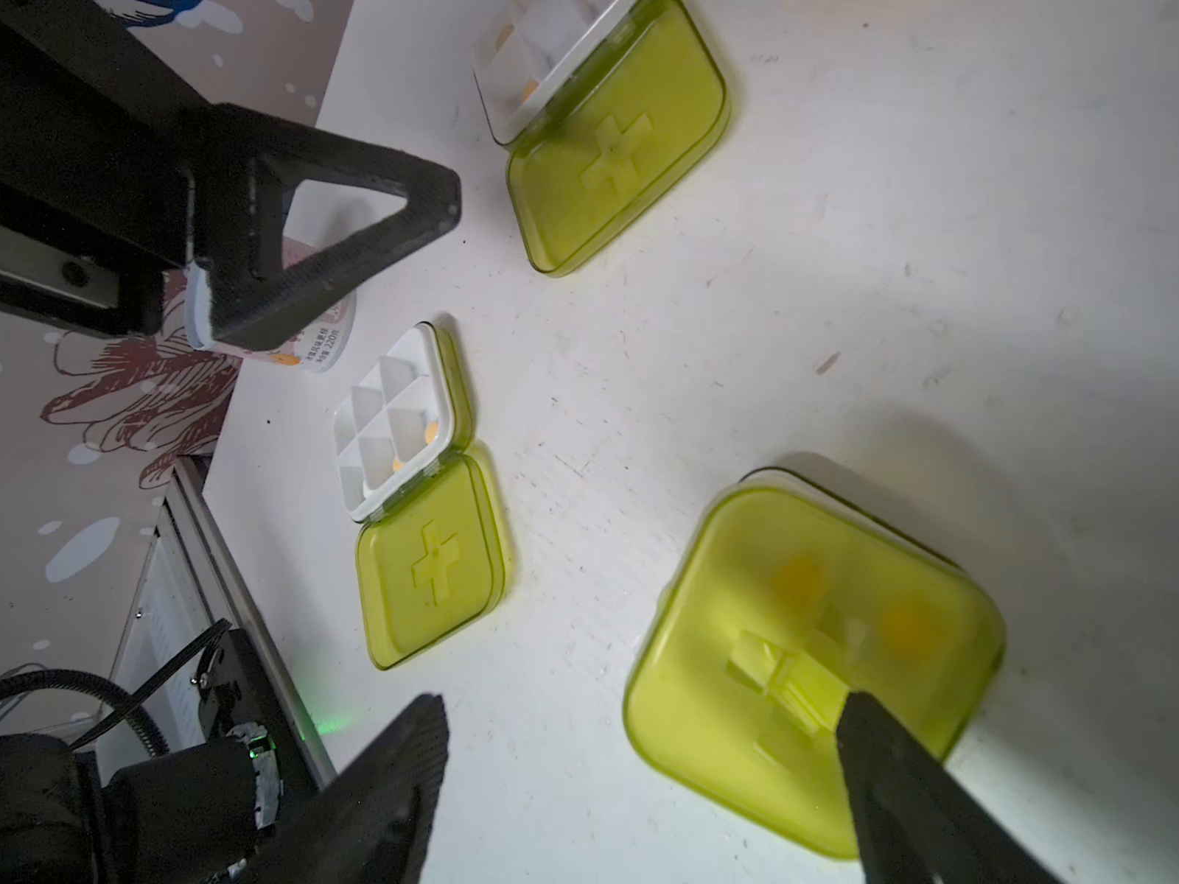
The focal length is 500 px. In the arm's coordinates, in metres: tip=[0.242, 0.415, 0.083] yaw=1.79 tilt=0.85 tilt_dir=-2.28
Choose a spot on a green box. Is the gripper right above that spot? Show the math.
Green box: at (811, 659)
Where the gripper would land: (773, 652)
Error right in the picture ~ 0.017 m
Error up in the picture ~ 0.004 m
Picture right, in the arm's axes = (cos(yaw), sin(yaw)) = (cos(1.79), sin(1.79)) = (-0.217, 0.976)
Picture up, in the arm's axes = (-sin(yaw), cos(yaw)) = (-0.976, -0.217)
Move = error right * picture right + error up * picture up = 0.017 * (-0.217, 0.976) + 0.004 * (-0.976, -0.217) = (-0.008, 0.016) m
Goal = tip + move = (0.242, 0.415) + (-0.008, 0.016) = (0.234, 0.431) m
Distance to move = sqrt((-0.008)**2 + 0.016**2) = 0.018 m
Lined up (within 0.02 m)? 0.018 < 0.02, so yes
